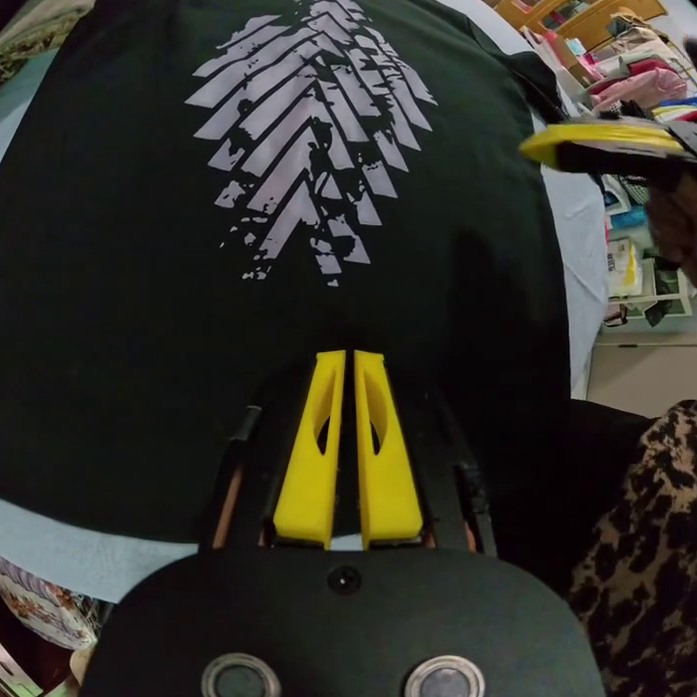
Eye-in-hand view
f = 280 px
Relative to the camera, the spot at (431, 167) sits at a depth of 19.4 cm.
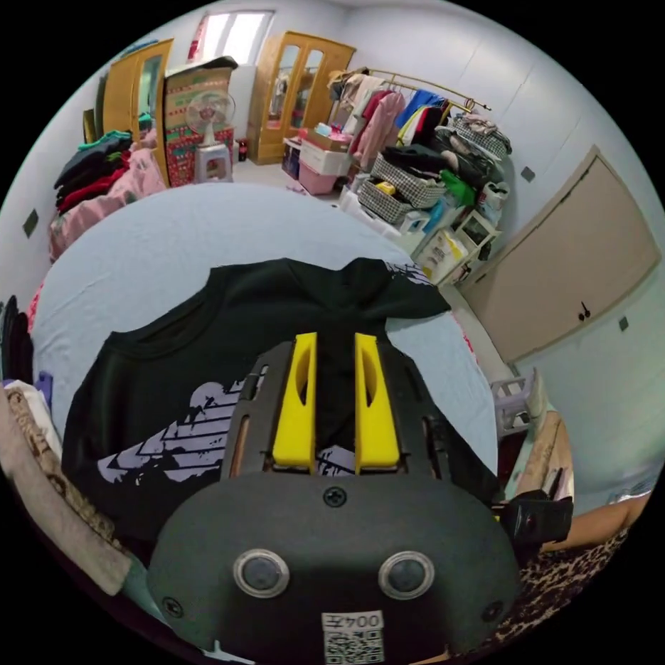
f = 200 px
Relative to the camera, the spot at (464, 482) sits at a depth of 21.4 cm.
